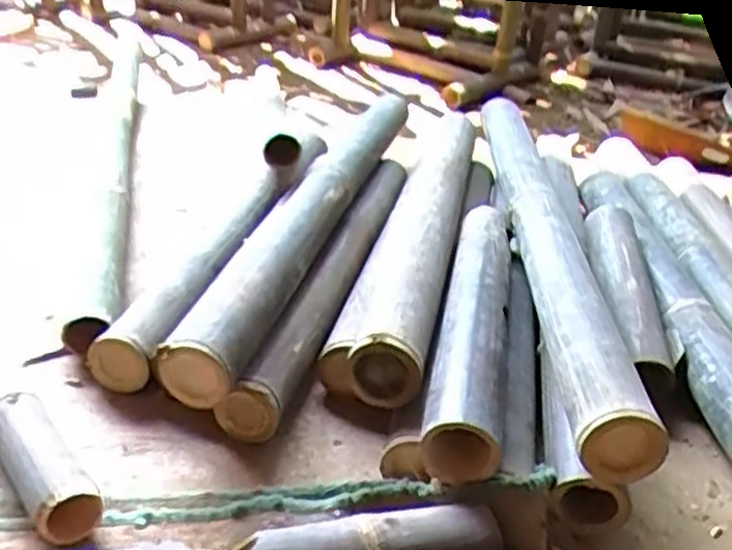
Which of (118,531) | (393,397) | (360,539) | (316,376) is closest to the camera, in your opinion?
(360,539)

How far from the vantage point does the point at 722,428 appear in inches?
33.16

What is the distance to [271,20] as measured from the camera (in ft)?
9.192

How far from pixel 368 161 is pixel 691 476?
0.704 meters

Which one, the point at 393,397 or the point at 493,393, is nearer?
the point at 493,393

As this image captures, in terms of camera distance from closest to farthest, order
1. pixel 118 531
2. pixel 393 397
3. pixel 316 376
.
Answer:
pixel 118 531 < pixel 393 397 < pixel 316 376

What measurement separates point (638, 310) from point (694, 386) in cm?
12.1

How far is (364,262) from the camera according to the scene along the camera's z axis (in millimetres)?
1102

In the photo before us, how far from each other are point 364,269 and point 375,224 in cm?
13.1

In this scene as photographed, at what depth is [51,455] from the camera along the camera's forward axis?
28.96 inches

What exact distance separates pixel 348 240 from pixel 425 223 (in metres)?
0.140

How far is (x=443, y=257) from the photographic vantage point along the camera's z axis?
0.994 m

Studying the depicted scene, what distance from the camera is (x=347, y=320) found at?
941 millimetres

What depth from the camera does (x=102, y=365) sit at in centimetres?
87.3

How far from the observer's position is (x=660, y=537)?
0.769 metres

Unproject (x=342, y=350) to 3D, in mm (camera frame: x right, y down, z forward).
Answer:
(-26, 85, 875)

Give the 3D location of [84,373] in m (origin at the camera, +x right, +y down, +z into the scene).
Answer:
(-0.325, 0.113, 0.897)

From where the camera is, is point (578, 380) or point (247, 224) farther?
point (247, 224)

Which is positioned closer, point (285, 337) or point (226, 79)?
point (285, 337)

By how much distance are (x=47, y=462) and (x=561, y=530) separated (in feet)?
1.620

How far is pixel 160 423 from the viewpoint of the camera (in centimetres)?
88.1

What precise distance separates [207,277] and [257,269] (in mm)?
146

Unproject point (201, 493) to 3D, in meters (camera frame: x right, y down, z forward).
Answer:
(-0.164, 0.218, 0.777)
